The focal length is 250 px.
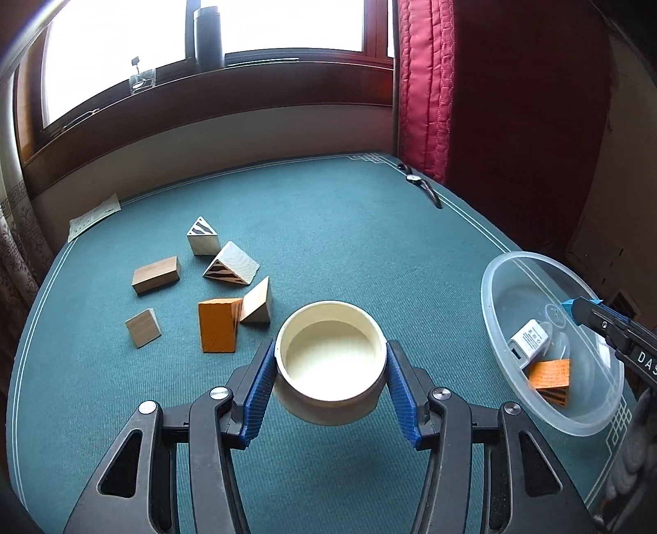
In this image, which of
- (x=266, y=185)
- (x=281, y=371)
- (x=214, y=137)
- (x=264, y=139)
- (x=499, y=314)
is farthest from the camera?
(x=264, y=139)

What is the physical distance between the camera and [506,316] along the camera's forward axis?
8.50 inches

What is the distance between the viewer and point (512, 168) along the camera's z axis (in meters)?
0.464

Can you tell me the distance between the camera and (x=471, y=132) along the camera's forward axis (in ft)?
1.227

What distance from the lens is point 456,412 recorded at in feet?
0.214

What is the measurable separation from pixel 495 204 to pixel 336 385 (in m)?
0.626

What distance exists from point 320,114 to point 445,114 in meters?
0.289

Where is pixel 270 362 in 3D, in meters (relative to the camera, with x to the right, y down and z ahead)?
(-0.025, 0.036, 0.103)

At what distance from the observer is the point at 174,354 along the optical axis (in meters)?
0.181

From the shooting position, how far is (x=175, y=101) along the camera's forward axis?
0.368 meters

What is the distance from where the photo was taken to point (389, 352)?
0.108 metres

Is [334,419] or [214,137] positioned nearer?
[334,419]

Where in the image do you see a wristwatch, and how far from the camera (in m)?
[423,187], 0.427 m

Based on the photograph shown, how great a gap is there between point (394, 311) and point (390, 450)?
122 millimetres

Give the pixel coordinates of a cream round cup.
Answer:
(331, 362)

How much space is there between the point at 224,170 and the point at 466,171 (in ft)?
1.673

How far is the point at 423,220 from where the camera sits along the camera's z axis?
0.339 metres

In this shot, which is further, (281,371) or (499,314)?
(499,314)

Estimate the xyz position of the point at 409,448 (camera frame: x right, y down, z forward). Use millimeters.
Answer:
(54, 115, 136)

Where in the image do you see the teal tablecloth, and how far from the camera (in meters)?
[349, 247], 0.289 meters
